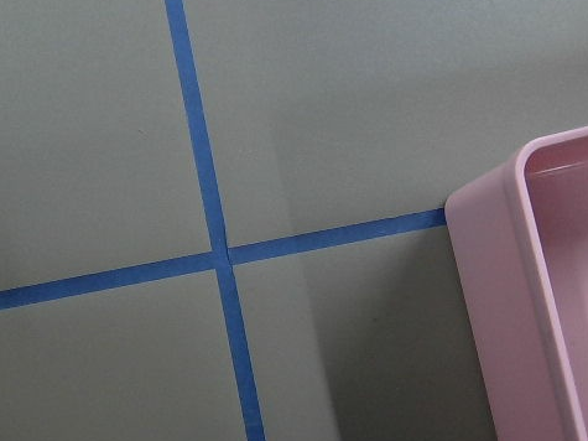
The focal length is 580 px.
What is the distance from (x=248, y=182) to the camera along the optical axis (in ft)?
1.07

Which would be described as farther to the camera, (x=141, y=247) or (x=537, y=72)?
(x=537, y=72)

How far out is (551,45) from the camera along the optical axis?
0.35 metres

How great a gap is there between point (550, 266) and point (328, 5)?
19.7 centimetres

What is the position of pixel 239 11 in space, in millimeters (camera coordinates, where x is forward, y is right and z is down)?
(334, -31, -120)

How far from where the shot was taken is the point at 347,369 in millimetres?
323

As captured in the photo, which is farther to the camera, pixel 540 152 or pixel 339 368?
pixel 339 368

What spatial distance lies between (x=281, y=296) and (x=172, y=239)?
0.07m

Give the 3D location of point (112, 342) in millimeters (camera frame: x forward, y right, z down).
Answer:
(308, -100, 67)

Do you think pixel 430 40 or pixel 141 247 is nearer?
pixel 141 247

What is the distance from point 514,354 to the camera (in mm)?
276

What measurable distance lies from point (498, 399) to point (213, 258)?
0.561 ft

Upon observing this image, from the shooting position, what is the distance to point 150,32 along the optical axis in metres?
0.33

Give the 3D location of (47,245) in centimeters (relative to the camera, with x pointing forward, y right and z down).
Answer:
(30.9, -13.5, 1.4)

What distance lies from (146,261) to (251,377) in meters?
0.09

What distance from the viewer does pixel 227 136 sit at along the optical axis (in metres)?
0.33

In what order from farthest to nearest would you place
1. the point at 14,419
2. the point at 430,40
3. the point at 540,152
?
1. the point at 430,40
2. the point at 14,419
3. the point at 540,152

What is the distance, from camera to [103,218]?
31.4 cm

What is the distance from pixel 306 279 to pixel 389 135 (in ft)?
0.31

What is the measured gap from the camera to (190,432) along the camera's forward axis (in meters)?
0.31

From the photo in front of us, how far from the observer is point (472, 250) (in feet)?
0.99

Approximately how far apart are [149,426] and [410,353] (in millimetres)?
151

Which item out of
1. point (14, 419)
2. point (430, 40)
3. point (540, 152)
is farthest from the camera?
point (430, 40)
